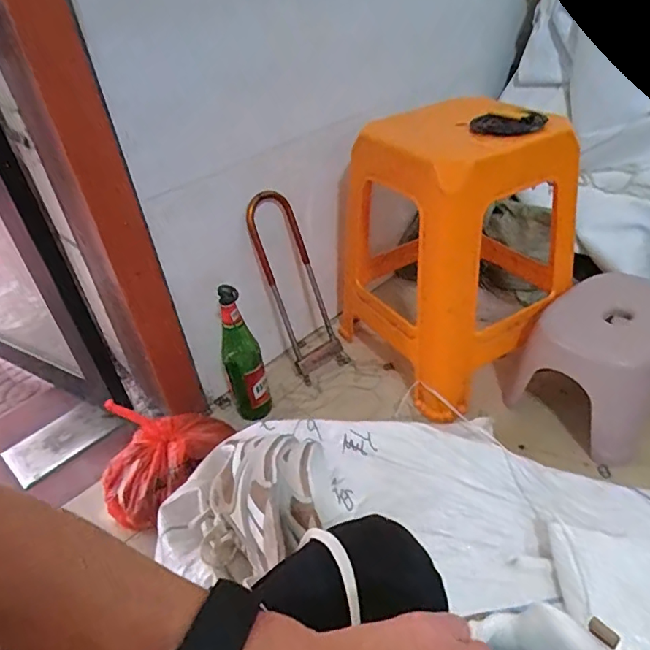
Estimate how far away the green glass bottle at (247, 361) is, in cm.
95.4
